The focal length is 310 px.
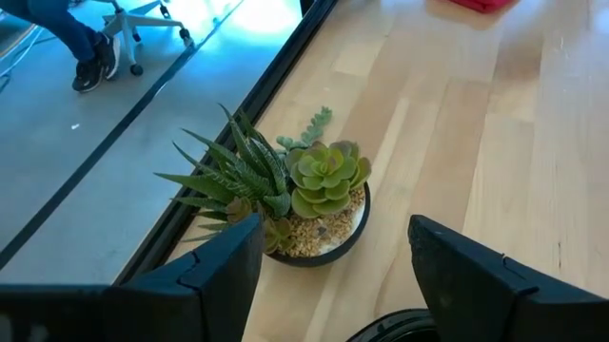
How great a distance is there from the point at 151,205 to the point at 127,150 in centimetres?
37.7

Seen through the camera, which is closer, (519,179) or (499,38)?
(519,179)

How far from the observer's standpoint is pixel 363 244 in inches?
10.88

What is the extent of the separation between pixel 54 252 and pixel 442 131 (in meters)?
1.567

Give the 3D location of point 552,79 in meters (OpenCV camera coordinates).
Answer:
(0.284, -0.110, 0.353)

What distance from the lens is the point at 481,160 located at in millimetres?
308

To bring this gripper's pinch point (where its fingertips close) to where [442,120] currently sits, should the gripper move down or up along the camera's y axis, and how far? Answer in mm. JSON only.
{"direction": "up", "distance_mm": 79}

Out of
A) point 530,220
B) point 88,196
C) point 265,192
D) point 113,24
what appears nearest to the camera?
point 265,192

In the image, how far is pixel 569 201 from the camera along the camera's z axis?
0.899 feet

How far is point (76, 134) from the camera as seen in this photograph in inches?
63.06

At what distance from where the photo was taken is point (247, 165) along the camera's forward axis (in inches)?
8.31

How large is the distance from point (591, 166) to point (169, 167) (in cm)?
146.0

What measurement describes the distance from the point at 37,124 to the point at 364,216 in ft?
6.975

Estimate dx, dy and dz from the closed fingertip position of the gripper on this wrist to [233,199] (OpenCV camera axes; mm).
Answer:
(-59, -3, 93)

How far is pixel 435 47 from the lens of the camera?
1.329 ft

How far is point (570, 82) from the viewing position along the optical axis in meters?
0.347

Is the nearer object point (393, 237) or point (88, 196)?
point (393, 237)

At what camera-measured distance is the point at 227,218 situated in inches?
7.88

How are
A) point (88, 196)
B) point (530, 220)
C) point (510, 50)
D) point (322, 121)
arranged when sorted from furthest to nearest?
point (88, 196)
point (510, 50)
point (322, 121)
point (530, 220)

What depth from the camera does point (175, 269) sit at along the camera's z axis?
66 millimetres

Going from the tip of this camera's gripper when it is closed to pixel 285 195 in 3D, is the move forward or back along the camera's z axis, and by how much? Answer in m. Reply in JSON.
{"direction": "forward", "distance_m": 0.106}

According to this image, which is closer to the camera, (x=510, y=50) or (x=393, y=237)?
(x=393, y=237)

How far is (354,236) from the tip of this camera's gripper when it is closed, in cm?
12.4

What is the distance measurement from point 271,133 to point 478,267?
31.0 centimetres

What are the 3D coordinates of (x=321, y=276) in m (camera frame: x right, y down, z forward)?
(0.012, 0.089, 0.266)

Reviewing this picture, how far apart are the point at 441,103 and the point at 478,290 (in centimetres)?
32.7

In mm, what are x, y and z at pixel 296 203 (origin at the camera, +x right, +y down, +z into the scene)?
(-8, 21, 224)
